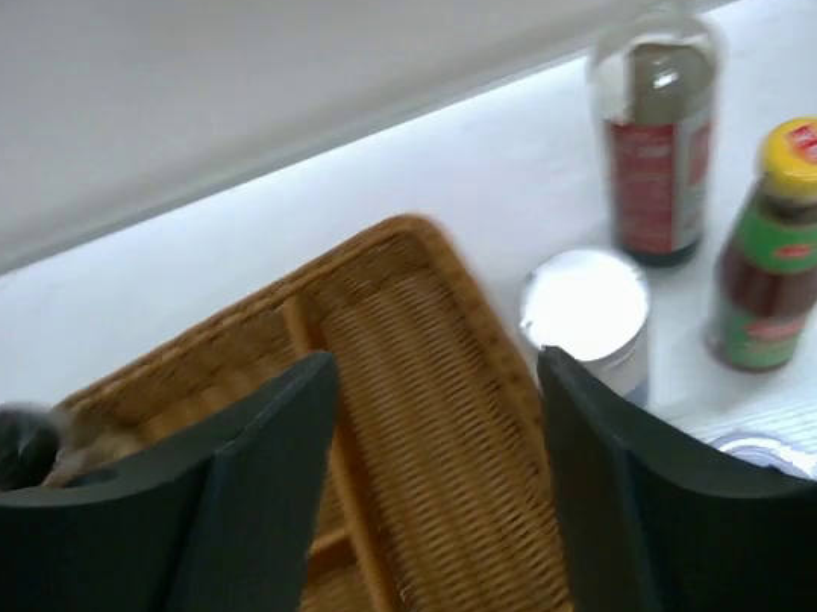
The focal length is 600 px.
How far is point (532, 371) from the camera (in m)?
0.376
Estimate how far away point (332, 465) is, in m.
0.359
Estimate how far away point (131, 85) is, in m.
0.515
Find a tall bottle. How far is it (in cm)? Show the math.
Position in the image: (654, 61)
Edges: (591, 91), (714, 91)
Apparent size = 714 - 591 = 123 px
Real size ~ 5.9 cm
Depth = focal length * real size / apparent size = 600 * 5.9 / 123 = 28.8 cm
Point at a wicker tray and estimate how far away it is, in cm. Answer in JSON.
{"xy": [434, 549], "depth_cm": 36.8}
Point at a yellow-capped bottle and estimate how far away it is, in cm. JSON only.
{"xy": [772, 265], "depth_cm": 26.5}
